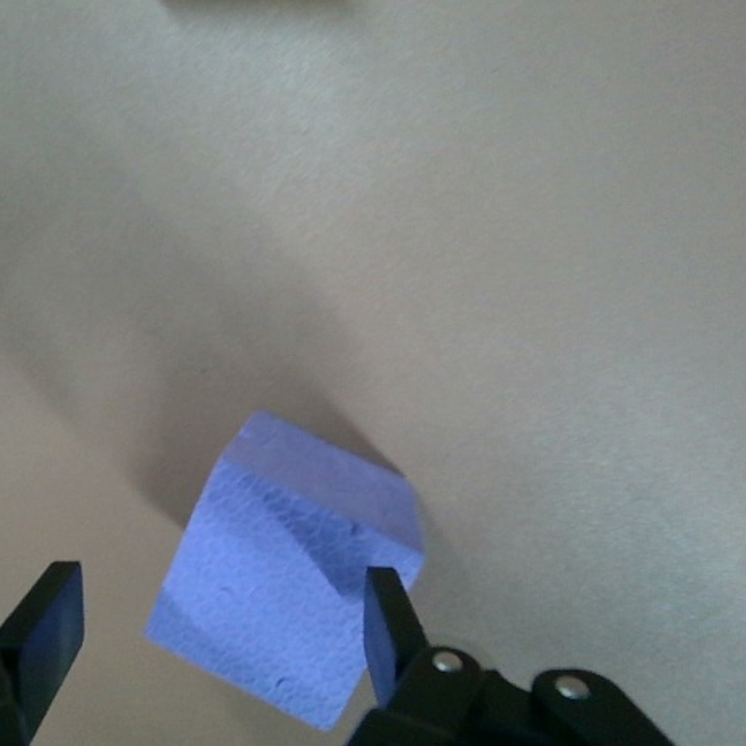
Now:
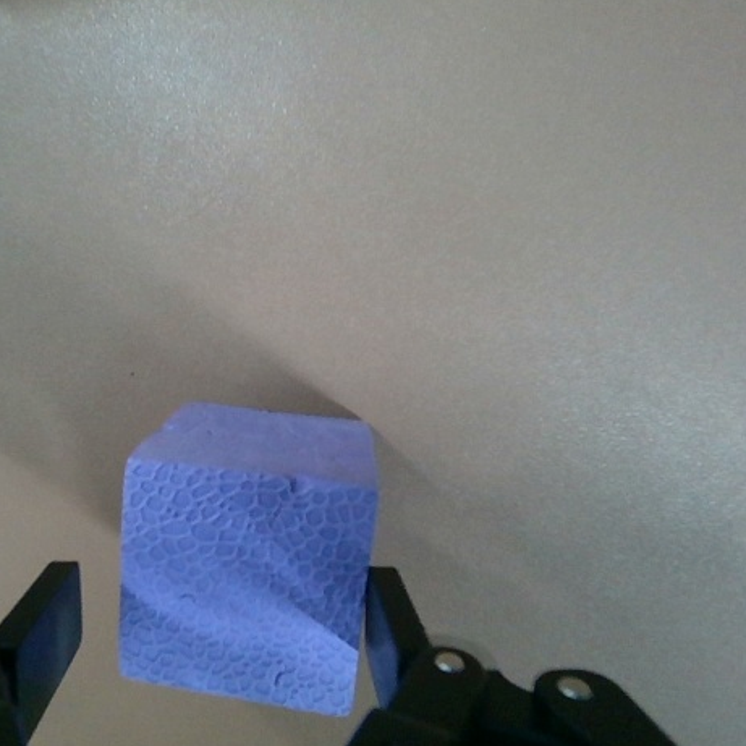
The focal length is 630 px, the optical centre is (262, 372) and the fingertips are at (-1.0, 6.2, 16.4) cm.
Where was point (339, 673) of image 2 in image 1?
[334, 695]
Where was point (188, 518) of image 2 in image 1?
[254, 527]
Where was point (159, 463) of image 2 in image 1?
[245, 472]
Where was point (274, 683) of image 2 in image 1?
[275, 685]
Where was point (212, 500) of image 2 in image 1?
[280, 519]
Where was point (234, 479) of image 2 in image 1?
[306, 508]
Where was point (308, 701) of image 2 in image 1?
[298, 709]
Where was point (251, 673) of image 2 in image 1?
[258, 671]
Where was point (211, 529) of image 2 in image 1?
[270, 543]
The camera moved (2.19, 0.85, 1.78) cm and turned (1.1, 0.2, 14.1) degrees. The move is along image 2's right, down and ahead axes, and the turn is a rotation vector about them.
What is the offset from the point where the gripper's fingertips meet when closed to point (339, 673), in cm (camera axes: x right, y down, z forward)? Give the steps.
Same point in image 1: (334, 695)
Lens distortion: small
Corrected for the turn = (334, 695) rotated by (-1.1, -0.2, -14.1) degrees = (411, 683)
Parallax in x = 411 − 339 = 72 px
Pixels from centre = 411 − 262 = 149 px
Depth = (focal length × move right − pixels from centre × move ahead) / parallax = (630 × 2.19 − 149 × 1.78) / 72 = (1379.7 − 265.22) / 72 = 1114.48 / 72 = 15.5 cm
Right of the camera = (x − centre x) × depth / focal length = (339 − 262) × 15.5 / 630 = 1.9 cm
Down from the camera = (y − centre y) × depth / focal length = (673 − 372) × 15.5 / 630 = 7.4 cm
Offset = (right, down, depth) − fingertips = (1.9, 7.4, 15.5) − (-1.0, 6.2, 16.4) = (2.9, 1.2, -0.9) cm
If I closed now, would that point be between the fingertips? maybe
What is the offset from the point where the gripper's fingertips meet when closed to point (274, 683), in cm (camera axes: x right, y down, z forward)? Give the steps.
Same point in image 1: (275, 685)
Lens distortion: small
Corrected for the turn = (275, 685) rotated by (-1.1, -0.2, -14.1) degrees = (351, 688)
Parallax in x = 351 − 274 = 77 px
Pixels from centre = 351 − 262 = 89 px
Depth = (focal length × move right − pixels from centre × move ahead) / parallax = (630 × 2.19 − 89 × 1.78) / 77 = (1379.7 − 158.42) / 77 = 1221.28 / 77 = 15.9 cm
Right of the camera = (x − centre x) × depth / focal length = (274 − 262) × 15.9 / 630 = 0.3 cm
Down from the camera = (y − centre y) × depth / focal length = (683 − 372) × 15.9 / 630 = 7.8 cm
Offset = (right, down, depth) − fingertips = (0.3, 7.8, 15.9) − (-1.0, 6.2, 16.4) = (1.3, 1.6, -0.5) cm
If I closed now, would that point be between the fingertips? maybe
